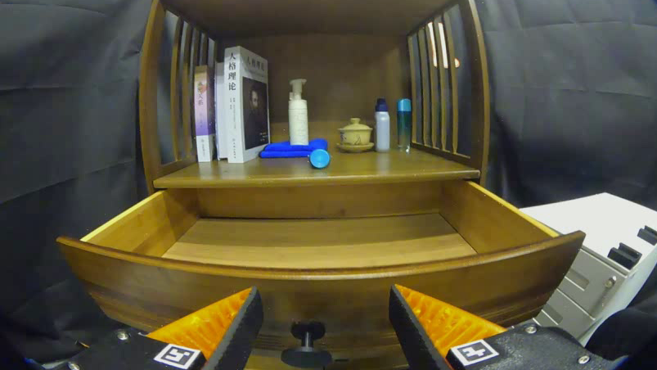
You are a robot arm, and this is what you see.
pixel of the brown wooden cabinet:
314,4
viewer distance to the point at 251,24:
20.1 inches
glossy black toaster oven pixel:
not visible
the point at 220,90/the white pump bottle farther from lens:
the white pump bottle
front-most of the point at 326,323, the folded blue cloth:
the point at 326,323
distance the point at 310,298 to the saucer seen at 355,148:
18.6 inches
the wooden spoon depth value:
not in the image
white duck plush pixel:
can't see any white duck plush
